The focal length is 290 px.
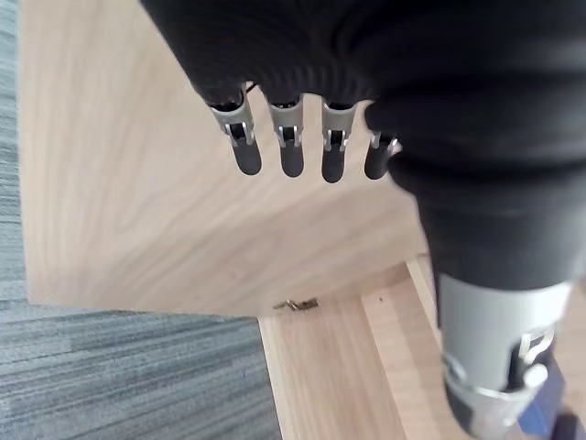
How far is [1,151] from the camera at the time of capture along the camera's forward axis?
1.406ft

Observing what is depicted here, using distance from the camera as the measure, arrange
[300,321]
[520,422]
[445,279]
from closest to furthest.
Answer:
[445,279], [520,422], [300,321]

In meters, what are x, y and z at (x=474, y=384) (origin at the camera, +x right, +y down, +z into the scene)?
(0.044, 0.037, 0.072)

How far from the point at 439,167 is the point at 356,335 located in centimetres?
74.5

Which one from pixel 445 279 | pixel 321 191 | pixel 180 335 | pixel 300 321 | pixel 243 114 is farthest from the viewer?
pixel 300 321

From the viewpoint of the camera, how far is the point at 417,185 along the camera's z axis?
6.1 centimetres

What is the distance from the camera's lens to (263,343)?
618 mm

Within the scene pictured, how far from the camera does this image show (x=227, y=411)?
52.8cm

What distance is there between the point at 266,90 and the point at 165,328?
513mm

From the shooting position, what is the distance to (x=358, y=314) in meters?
0.77

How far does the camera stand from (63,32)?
0.14 m

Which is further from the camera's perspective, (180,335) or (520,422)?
(180,335)

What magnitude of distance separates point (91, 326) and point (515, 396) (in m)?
0.53

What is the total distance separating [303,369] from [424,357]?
10.71 inches

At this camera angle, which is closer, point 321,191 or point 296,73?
point 296,73

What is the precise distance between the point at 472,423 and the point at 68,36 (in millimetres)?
228

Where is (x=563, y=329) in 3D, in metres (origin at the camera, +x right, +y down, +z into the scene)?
(0.472, 0.164, 0.515)

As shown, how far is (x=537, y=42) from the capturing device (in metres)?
0.04

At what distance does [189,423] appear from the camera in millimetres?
480

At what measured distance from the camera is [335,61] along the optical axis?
0.218 ft

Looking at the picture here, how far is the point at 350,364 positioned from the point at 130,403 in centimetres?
46.4

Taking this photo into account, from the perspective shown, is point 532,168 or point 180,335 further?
point 180,335

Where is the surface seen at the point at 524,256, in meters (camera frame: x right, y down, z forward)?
(0.042, 0.003, 0.054)
